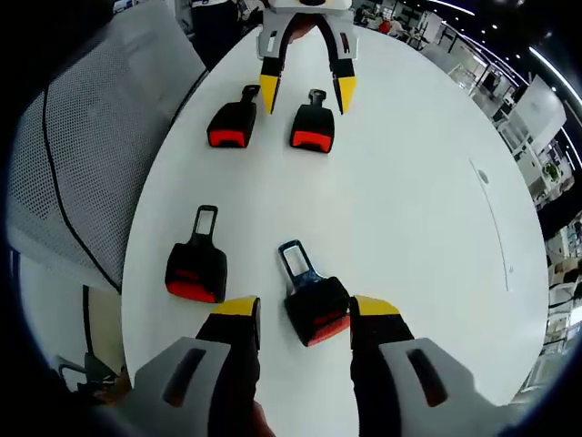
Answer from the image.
**Work out how far pixel (x=159, y=83) is from the camera's viewpoint. A rough figure will do. Don't use digits.**
One hundred ninety-nine millimetres

**Work out how far pixel (x=400, y=309) is from the camera's viewpoint. A rough figure will do. Don't use digits.**
One hundred sixty-three millimetres

**Work out how far pixel (x=362, y=161) is from the camera's viewpoint. A rough figure will do. Don't use digits.**
Two hundred thirty-five millimetres

